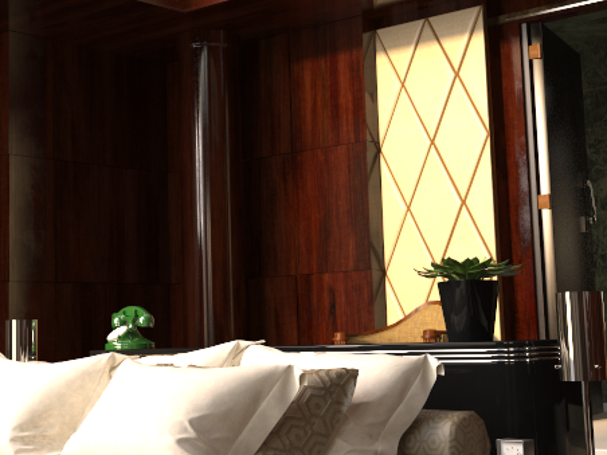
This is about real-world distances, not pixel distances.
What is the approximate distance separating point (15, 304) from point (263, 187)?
1355 millimetres

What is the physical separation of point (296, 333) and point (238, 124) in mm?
1073

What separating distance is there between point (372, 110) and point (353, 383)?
3320mm

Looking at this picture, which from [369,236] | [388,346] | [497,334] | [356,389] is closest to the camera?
[356,389]

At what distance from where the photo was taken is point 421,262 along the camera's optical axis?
5.50 metres

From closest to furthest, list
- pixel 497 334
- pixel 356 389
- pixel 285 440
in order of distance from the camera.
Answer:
pixel 285 440, pixel 356 389, pixel 497 334

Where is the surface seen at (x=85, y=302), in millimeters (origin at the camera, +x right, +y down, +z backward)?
(-1093, 376, -5948)

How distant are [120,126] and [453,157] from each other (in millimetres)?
1840

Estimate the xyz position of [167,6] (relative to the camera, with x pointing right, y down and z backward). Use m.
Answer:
(-0.63, -1.02, -5.44)

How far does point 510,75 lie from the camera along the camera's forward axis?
5.40m

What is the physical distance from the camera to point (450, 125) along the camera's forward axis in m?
5.44

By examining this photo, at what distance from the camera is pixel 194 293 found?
576 centimetres

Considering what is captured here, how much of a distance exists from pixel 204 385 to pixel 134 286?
3.94m

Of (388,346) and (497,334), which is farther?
(497,334)

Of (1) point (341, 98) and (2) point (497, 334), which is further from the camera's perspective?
(1) point (341, 98)

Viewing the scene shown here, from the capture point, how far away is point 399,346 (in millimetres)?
2858

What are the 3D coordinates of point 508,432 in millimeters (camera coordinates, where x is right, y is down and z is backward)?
(451, 452, -2669)

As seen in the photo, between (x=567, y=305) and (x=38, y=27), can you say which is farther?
(x=38, y=27)

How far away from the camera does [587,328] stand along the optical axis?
2428 mm

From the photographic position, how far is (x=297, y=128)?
5.90m

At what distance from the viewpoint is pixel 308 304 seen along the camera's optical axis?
228 inches

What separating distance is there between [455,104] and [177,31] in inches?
56.9

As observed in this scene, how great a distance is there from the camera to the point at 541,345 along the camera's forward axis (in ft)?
8.79
